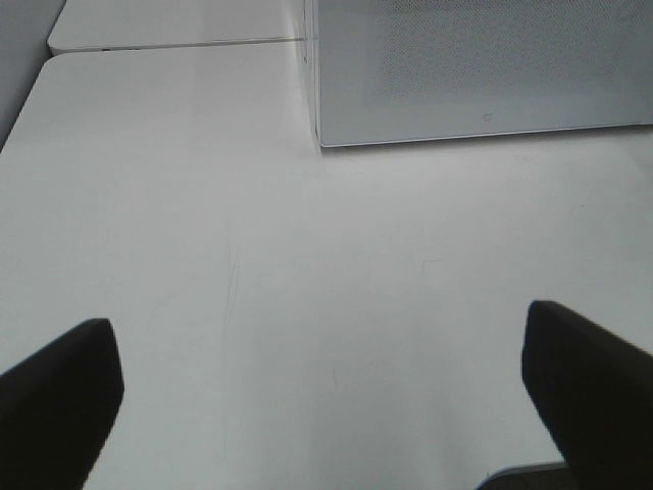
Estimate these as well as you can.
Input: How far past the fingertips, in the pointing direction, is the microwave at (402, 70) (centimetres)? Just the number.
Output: 37.9
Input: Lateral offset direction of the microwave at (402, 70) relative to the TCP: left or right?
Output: right
